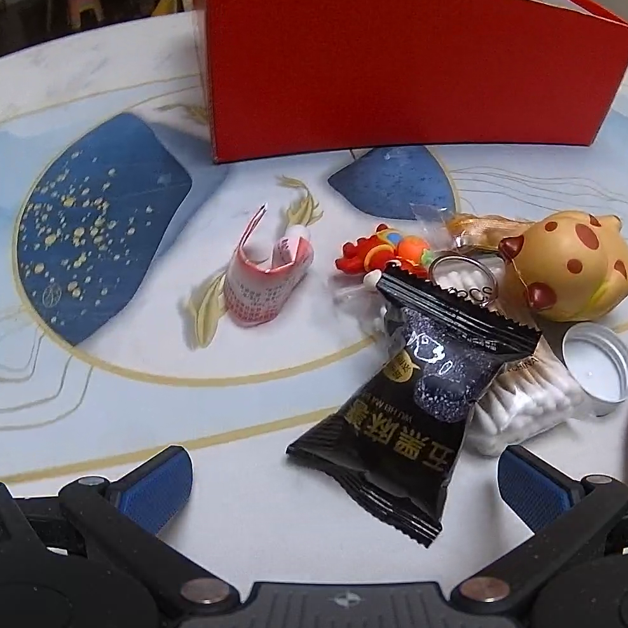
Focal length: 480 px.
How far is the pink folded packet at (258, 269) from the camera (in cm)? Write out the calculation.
Physical size ≈ 2.8 cm
Endpoints: (234, 253), (292, 292)
Apparent size = √((292 - 234)² + (292 - 253)²) = 70 px
Depth = focal length × physical size / apparent size = 480 × 2.8 / 70 = 19.2 cm
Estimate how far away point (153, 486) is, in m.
0.112
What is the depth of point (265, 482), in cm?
15.5
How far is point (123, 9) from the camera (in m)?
2.278
